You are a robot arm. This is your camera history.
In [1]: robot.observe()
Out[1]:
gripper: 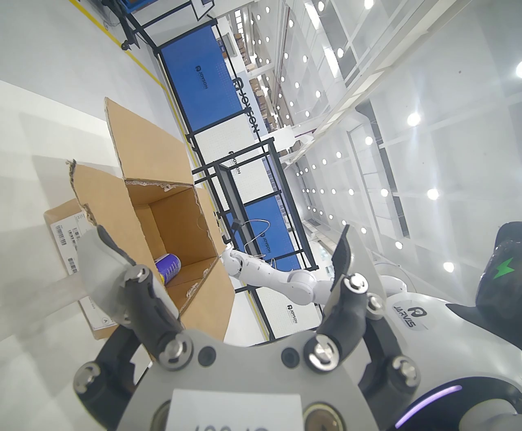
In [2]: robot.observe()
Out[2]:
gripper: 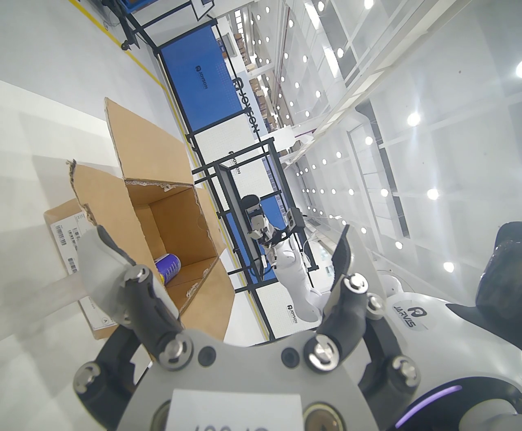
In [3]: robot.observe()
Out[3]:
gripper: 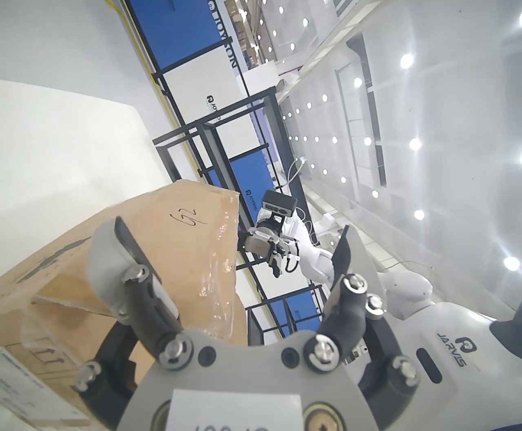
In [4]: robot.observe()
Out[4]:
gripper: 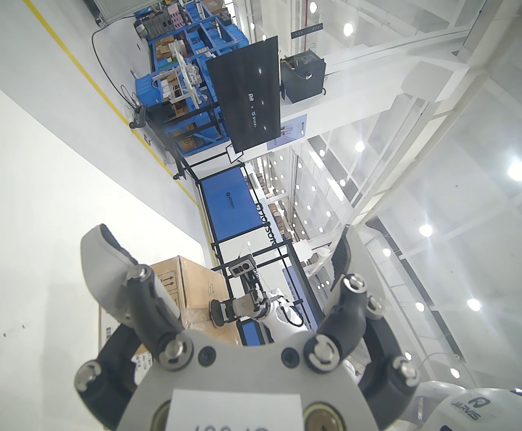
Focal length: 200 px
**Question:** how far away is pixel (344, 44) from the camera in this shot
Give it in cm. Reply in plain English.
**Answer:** Along the camera's viewing axis, pixel (344, 44) is 372cm out.

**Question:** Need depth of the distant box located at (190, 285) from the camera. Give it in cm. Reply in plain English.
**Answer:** The camera is separated from the distant box located at (190, 285) by 36cm.

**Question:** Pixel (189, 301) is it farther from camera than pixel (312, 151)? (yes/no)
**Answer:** No

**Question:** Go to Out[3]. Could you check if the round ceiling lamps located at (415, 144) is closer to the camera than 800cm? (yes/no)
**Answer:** Yes

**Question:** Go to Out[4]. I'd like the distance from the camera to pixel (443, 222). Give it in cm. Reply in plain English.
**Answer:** Pixel (443, 222) appears at a camera distance of 360cm.

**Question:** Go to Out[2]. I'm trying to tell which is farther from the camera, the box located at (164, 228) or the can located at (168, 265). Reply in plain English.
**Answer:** For the box located at (164, 228) versus the can located at (168, 265), the deeper object is the box.

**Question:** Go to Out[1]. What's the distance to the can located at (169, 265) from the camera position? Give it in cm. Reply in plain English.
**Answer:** The depth of the can located at (169, 265) is 48cm.

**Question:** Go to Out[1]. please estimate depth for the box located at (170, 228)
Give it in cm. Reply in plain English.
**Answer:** The camera is separated from the box located at (170, 228) by 59cm.

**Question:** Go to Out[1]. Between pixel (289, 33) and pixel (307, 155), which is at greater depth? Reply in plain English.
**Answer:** Looking at pixel (289, 33) and pixel (307, 155), the one further back is pixel (307, 155).

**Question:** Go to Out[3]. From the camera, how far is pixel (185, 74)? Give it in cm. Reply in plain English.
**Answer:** Along the camera's viewing axis, pixel (185, 74) is 253cm out.

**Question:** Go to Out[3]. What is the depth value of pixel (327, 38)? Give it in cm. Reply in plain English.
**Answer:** From the lens, pixel (327, 38) is about 371cm away.

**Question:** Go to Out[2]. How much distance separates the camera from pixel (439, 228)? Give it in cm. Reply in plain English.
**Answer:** Pixel (439, 228) appears at a camera distance of 388cm.

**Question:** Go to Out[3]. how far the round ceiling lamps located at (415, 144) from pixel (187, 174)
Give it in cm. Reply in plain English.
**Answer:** Measured point to point, the round ceiling lamps located at (415, 144) and pixel (187, 174) are 447cm apart.

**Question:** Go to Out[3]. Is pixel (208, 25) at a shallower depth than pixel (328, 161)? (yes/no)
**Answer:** Yes

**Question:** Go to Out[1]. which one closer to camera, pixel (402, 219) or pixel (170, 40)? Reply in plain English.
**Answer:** Of pixel (402, 219) and pixel (170, 40), the camera is closer to pixel (170, 40).

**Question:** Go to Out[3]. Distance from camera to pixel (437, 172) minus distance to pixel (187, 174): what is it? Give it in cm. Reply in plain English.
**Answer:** Relative to pixel (187, 174), pixel (437, 172) is further back by 88cm.

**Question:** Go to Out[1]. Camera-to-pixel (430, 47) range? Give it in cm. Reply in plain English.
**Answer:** From the lens, pixel (430, 47) is about 298cm away.

